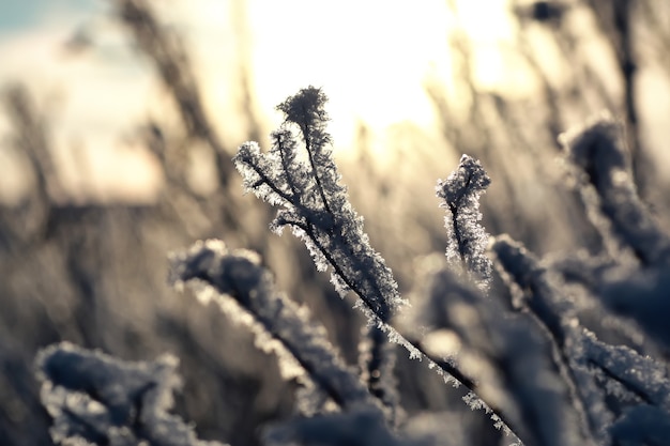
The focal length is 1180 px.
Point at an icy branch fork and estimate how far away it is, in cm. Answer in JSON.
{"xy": [339, 221], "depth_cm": 25.4}
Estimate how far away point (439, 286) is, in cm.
20.6
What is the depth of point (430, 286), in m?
0.207
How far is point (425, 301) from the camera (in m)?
0.206
